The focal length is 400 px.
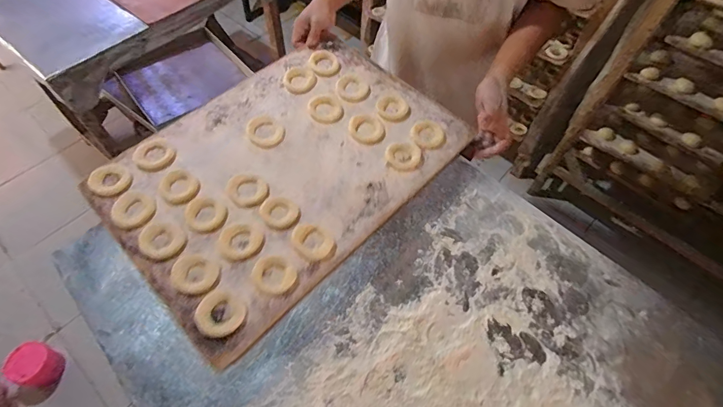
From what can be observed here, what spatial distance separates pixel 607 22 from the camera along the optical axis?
1212 millimetres

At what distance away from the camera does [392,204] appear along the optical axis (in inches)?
27.29

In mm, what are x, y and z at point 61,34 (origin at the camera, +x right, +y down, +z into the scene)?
(-967, -543, 1253)

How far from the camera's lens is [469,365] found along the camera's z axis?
0.561 metres

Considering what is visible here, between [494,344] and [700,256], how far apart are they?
1.335 metres

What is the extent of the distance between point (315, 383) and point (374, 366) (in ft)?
0.271

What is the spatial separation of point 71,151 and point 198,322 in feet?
5.884

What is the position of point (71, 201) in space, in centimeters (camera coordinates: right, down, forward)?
(-130.0, -0.8, 177.1)

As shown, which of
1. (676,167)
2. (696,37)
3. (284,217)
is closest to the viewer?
(284,217)

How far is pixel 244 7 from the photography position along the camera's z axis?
7.803 feet

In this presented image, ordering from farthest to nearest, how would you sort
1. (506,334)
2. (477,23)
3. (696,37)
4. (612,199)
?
(612,199), (696,37), (477,23), (506,334)

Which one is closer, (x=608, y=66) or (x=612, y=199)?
(x=608, y=66)

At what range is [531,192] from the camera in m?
1.885

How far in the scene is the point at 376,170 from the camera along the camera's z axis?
2.368 ft

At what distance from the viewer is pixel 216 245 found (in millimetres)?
636

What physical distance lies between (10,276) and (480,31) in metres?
1.932

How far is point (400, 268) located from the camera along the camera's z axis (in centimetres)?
63.9

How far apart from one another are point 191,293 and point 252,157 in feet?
0.837

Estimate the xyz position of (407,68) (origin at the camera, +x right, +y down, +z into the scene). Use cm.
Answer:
(10.7, -31.4, 93.5)

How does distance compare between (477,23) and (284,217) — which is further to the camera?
(477,23)

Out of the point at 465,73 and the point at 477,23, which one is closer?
the point at 477,23

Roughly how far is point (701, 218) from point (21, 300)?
2482mm

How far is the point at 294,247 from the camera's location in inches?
25.24
